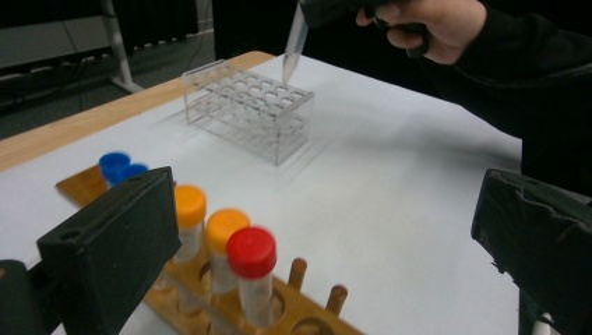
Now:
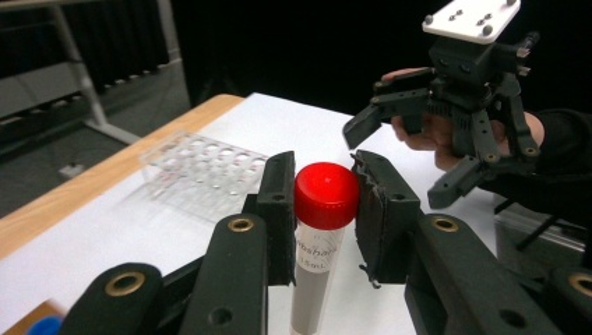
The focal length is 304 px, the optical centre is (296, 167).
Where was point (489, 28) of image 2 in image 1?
out of view
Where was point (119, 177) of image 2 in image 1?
[155, 106]
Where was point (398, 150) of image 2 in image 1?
[428, 116]
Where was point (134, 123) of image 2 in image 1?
hidden
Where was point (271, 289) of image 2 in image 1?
[298, 209]
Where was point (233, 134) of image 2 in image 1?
hidden
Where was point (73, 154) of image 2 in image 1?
hidden
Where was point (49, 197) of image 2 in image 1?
[89, 113]
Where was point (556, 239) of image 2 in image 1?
hidden
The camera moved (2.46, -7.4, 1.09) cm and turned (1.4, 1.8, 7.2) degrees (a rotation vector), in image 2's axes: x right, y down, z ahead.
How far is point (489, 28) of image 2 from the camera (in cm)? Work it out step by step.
Same point in image 1: out of view, so can't triangulate
Depth by eye ≈ 19.5 cm
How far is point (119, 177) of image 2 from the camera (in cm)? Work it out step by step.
Same point in image 1: (155, 106)
Lens distortion: small
Without the rotation = (155, 106) rotated by (-1.4, -1.8, -7.2) degrees = (138, 132)
Shift in y = 132 - 177 = -45 px
Pixels from centre = 132 - 167 = -35 px
Depth = (focal length · move down - pixels from centre · move ahead) / shift = (304 · (-7.4) - (-35) · 1.09) / (-45) = (-2249.6 - (-38.15)) / (-45) = -2211.45 / (-45) = 49.1 cm
